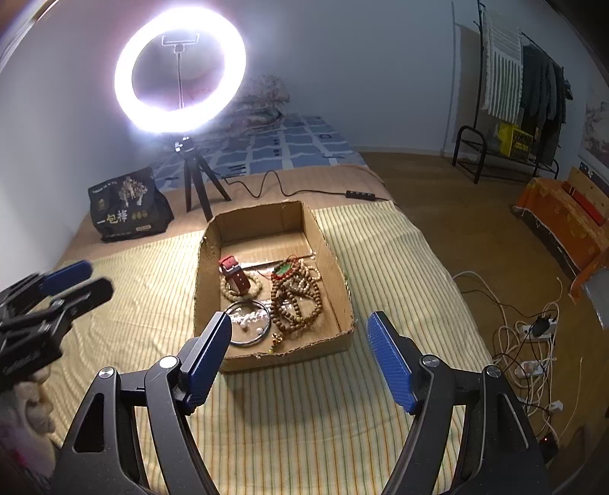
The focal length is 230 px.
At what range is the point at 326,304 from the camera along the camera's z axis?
0.309m

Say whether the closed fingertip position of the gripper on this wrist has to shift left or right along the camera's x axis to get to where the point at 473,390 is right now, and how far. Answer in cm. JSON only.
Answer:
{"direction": "right", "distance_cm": 5.9}

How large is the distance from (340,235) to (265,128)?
0.958 metres

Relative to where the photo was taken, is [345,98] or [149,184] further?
[345,98]

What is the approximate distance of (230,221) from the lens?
39.8 cm

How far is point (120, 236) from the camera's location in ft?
1.537

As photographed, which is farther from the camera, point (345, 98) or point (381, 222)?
point (345, 98)

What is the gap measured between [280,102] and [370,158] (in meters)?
0.852

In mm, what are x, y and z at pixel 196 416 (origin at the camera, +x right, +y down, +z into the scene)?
(-120, 189, 204)

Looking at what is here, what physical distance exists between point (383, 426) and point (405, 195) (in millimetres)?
1227

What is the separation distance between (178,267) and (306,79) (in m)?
1.527

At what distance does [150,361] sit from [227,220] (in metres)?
0.264

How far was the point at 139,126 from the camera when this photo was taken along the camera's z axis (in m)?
0.331

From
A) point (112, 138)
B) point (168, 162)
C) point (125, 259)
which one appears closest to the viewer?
point (125, 259)

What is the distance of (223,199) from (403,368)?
576mm

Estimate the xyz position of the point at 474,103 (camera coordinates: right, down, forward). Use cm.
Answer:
(154.5, -132.3, 130.8)

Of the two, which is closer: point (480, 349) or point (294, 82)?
point (480, 349)

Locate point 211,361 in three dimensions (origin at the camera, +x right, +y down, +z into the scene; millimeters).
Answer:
(-37, 45, 85)

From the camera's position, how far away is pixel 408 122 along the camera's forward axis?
1.520 meters

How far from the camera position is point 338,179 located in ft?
1.972

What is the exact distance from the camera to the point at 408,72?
4.030 ft

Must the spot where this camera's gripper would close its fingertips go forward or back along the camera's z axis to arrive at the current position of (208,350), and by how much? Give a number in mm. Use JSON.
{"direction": "back", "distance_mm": 44}

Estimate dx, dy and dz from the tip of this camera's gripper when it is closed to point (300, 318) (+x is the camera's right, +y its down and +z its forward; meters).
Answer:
(0.000, 0.044, 0.151)

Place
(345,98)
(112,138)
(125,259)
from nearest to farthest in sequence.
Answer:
(125,259) → (112,138) → (345,98)

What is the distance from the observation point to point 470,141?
134.3 cm

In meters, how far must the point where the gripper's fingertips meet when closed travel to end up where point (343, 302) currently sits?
0.148

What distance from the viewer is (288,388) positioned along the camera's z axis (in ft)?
0.765
